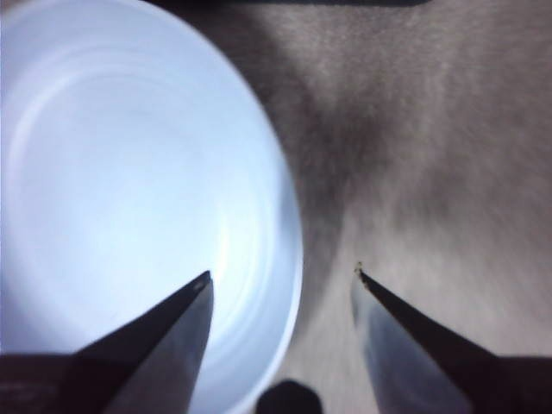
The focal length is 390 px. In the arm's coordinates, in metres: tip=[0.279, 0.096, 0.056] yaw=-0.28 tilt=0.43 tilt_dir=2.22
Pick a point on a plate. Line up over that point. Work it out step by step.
Plate: at (147, 180)
Going straight down, the gripper lands at: (321, 263)
Offset right in the picture ~ -0.081 m
Offset up in the picture ~ 0.034 m
Picture right, in the arm's axes = (cos(yaw), sin(yaw)) = (cos(-0.28), sin(-0.28)) = (0.961, -0.276)
Picture up, in the arm's axes = (-sin(yaw), cos(yaw)) = (0.276, 0.961)
Move = offset right * picture right + offset up * picture up = -0.081 * (0.961, -0.276) + 0.034 * (0.276, 0.961) = (-0.068, 0.055) m
Target = tip + move = (0.279, 0.096) + (-0.068, 0.055) = (0.211, 0.151) m
Distance to move = sqrt((-0.068)**2 + 0.055**2) = 0.087 m
Lined up to begin with (within 0.02 m)? 0.087 >= 0.02, so no
